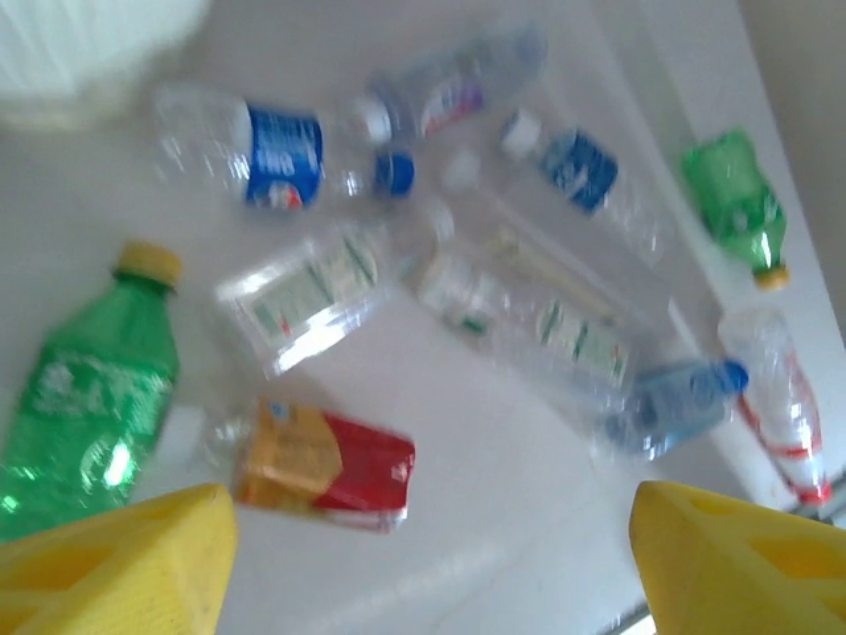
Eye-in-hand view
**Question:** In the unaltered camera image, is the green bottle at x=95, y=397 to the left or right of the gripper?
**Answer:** left

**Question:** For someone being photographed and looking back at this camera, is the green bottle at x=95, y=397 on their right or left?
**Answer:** right

